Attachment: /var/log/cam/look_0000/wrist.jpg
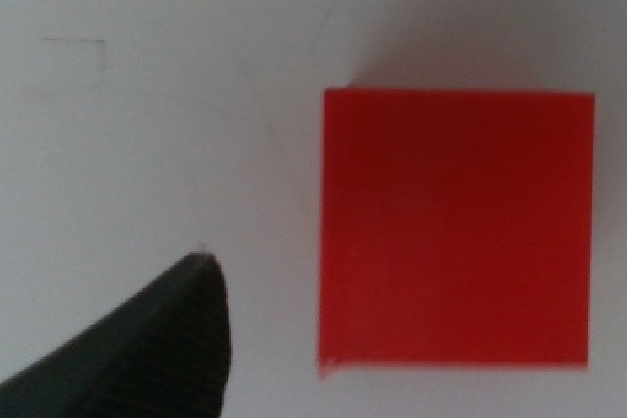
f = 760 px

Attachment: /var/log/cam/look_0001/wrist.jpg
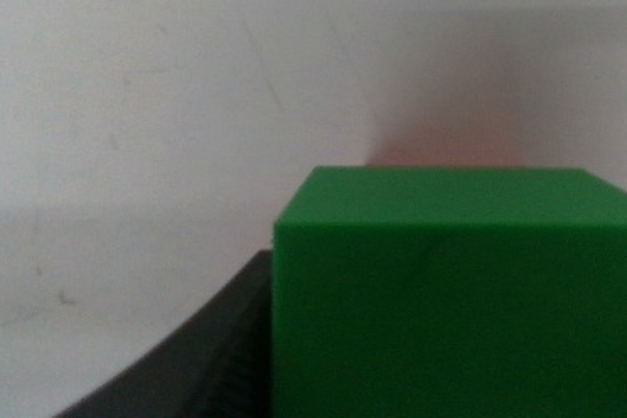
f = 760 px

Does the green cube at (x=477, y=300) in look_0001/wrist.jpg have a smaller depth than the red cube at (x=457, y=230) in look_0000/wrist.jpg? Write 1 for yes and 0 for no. 1
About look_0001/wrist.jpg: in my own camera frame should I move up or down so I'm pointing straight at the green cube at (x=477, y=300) up
